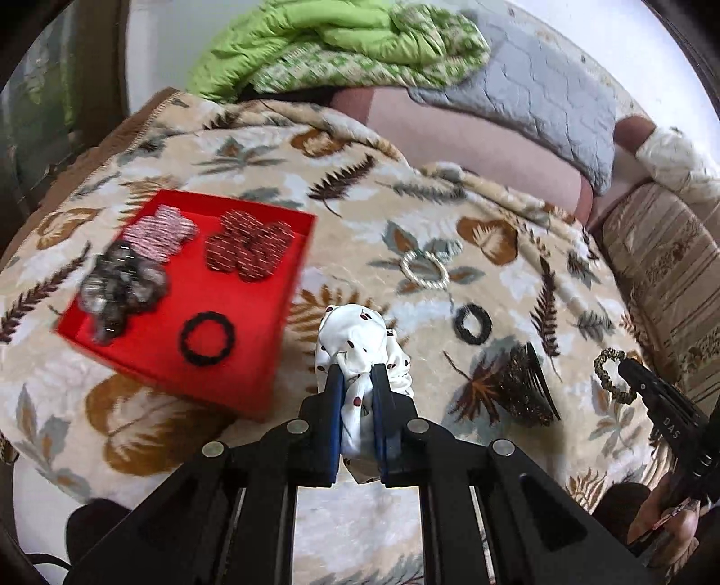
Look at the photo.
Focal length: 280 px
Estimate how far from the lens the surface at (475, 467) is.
~6.1 centimetres
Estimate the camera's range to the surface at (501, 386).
~27.1 centimetres
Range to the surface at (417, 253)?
~37.2 centimetres
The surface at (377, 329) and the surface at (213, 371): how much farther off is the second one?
~8.4 centimetres
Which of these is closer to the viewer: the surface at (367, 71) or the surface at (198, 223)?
The surface at (198, 223)
